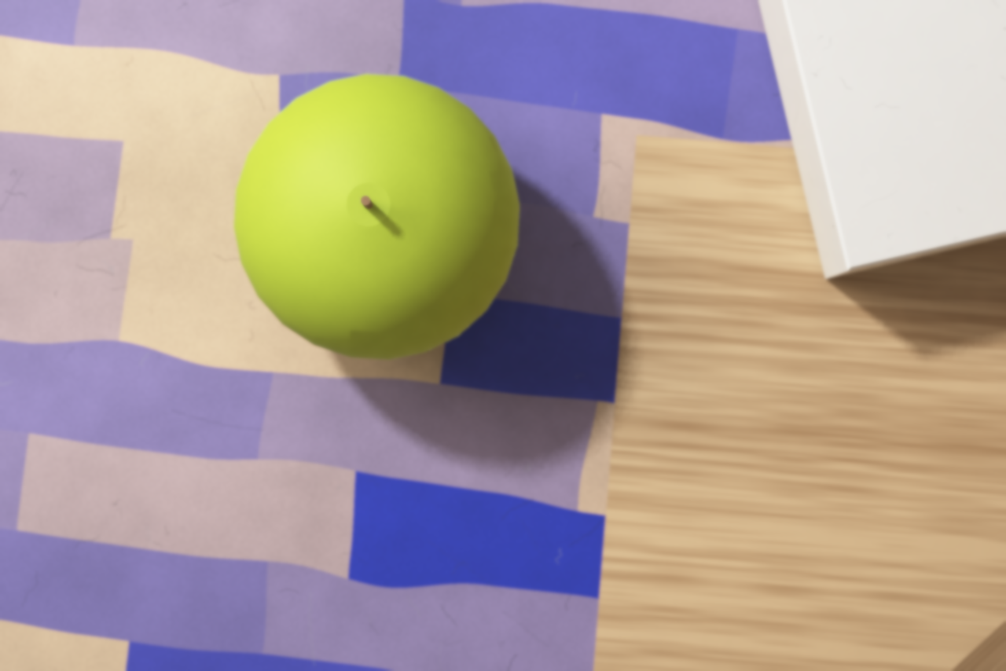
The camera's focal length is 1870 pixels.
the spot at x=912, y=14 camera range: 52.6 centimetres
range the spot at x=331, y=424 to the spot at x=912, y=14: 20.7 centimetres
the spot at x=320, y=222 depth value: 49.1 centimetres
the spot at x=862, y=206 camera depth: 52.4 centimetres
depth of the spot at x=331, y=424: 56.1 centimetres
direct distance the spot at x=862, y=206–the spot at x=393, y=320: 13.6 centimetres
the spot at x=413, y=174 distance to camera: 49.1 centimetres
